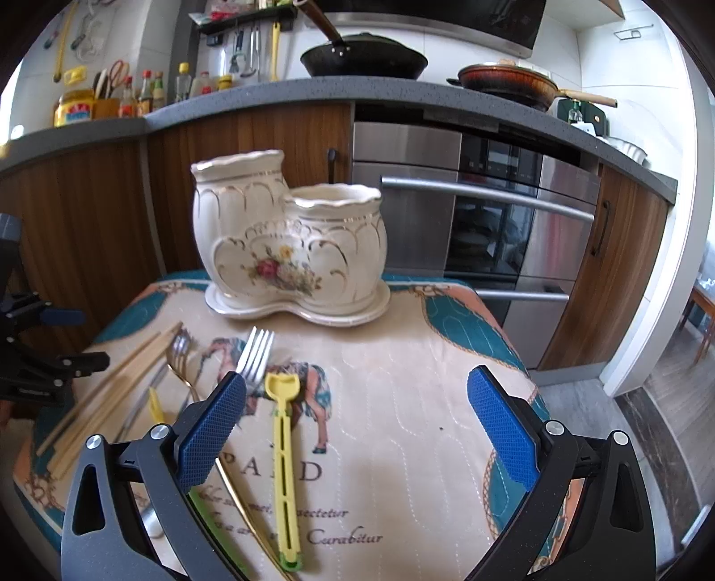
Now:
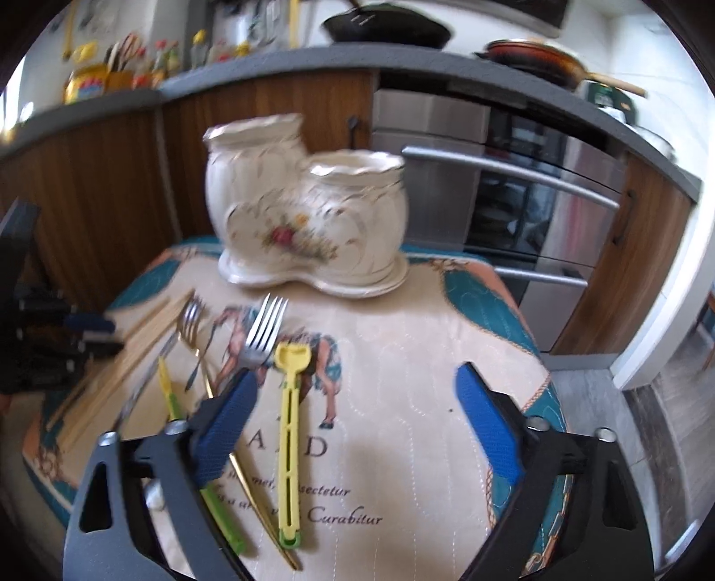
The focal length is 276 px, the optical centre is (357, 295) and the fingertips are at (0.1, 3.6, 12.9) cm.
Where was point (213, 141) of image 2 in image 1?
[200, 174]
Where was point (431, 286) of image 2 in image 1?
[413, 312]
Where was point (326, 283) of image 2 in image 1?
[312, 313]
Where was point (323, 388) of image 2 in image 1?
[314, 415]
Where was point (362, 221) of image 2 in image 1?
[344, 251]
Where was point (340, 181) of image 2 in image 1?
[322, 213]
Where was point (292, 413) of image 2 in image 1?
[285, 440]
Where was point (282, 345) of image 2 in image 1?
[271, 374]
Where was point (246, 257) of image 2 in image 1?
[233, 289]
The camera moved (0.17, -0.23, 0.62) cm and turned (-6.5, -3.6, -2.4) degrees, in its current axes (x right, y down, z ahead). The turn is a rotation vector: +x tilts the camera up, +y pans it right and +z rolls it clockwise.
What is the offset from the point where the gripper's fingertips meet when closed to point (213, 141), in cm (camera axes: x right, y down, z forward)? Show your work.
Same point in image 1: (200, 174)
Lens distortion: too large to triangulate
Estimated depth ~ 16.2 cm
Right of the camera ~ -10.8 cm
Down from the camera ~ -11.6 cm
Offset = (right, down, depth) - fingertips = (-10.8, -11.6, 16.2) - (0.1, 3.6, 12.9) = (-10.9, -15.2, 3.3) cm
Between the fingers? no
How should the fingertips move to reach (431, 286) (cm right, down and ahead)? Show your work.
Same point in image 1: (413, 312)
Lens distortion: small
With the camera's turn undone = (413, 312) rotated by (6.5, 3.6, 2.4) degrees = (431, 283)
Disparity in y = 283 - 286 = -3 px, too small to triangulate
Estimated depth ~ 25.9 cm
Right of the camera ~ 7.1 cm
Down from the camera ~ -0.8 cm
Offset = (right, down, depth) - fingertips = (7.1, -0.8, 25.9) - (0.1, 3.6, 12.9) = (7.0, -4.4, 13.0) cm
Between the fingers? no
